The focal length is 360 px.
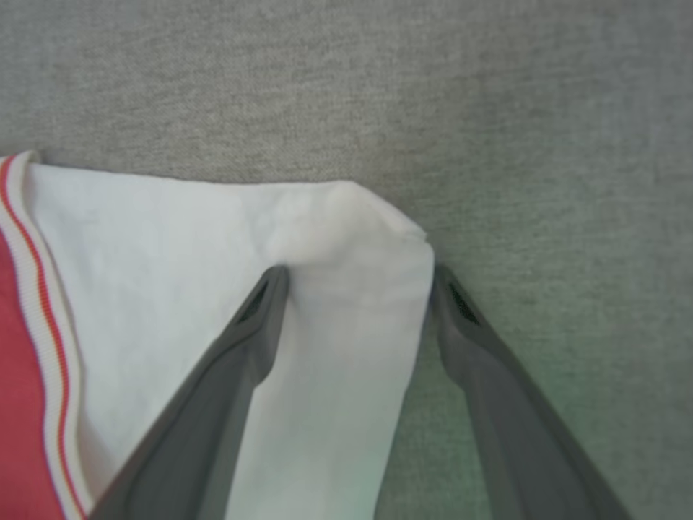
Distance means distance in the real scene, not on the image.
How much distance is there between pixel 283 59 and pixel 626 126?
3.49 inches

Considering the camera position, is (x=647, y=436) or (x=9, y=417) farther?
(x=9, y=417)

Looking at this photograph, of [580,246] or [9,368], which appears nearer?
[580,246]

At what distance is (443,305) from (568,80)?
0.207 ft

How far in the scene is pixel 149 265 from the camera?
0.103 metres

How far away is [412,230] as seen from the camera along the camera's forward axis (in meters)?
0.091

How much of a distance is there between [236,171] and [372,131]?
39 millimetres

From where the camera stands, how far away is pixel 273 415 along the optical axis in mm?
103

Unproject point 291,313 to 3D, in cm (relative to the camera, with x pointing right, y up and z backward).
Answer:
(-1.5, -1.5, -9.9)

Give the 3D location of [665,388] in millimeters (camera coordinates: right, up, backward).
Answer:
(84, -34, -88)

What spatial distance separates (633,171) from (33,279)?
17.0 centimetres

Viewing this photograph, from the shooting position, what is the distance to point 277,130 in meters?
0.095

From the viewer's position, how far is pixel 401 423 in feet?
0.325

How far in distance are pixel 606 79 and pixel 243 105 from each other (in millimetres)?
93

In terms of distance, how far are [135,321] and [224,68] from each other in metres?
0.078

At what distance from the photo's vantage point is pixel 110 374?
10.9 centimetres

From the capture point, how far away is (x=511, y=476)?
58mm

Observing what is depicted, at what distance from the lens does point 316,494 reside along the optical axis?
0.344 feet

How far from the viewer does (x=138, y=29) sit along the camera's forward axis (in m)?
0.099

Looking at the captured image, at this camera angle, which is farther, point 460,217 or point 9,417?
point 9,417

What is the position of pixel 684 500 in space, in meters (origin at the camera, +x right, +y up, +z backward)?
(0.094, -0.067, -0.091)
